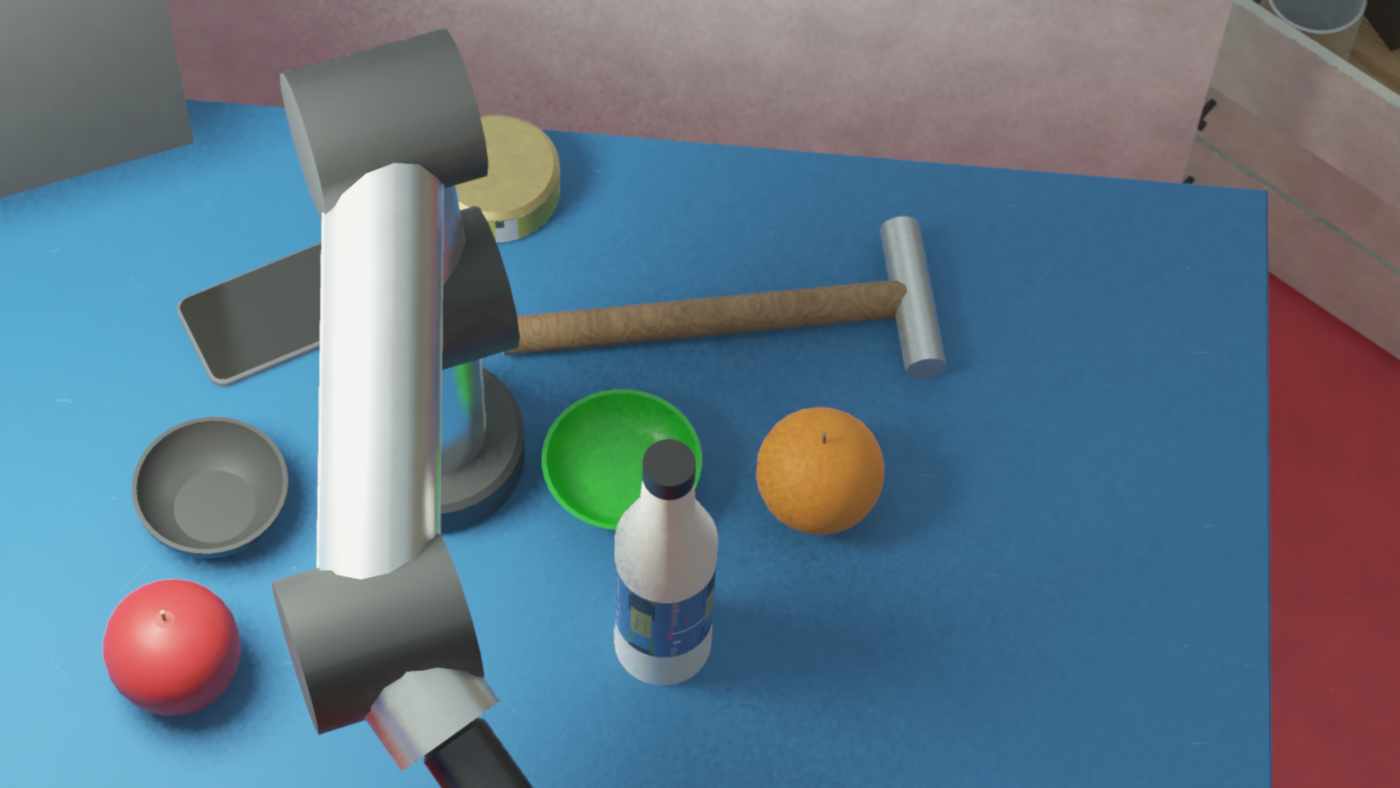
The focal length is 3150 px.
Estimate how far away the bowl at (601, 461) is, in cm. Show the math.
Physical size ≈ 9.9 cm
Edges: (549, 489), (686, 418)
Apparent size = √((686 − 549)² + (489 − 418)²) = 154 px
Distance from the camera = focal length × physical size ÷ apparent size = 3150 × 9.9 ÷ 154 = 202.5 cm
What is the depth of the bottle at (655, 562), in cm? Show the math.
Physical size ≈ 5.9 cm
Edges: (615, 562), (716, 562)
Apparent size = 716 − 615 = 101 px
Distance from the camera = focal length × physical size ÷ apparent size = 3150 × 5.9 ÷ 101 = 184.0 cm
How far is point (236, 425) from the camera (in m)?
1.991
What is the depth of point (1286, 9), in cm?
281.2
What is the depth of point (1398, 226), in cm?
297.5
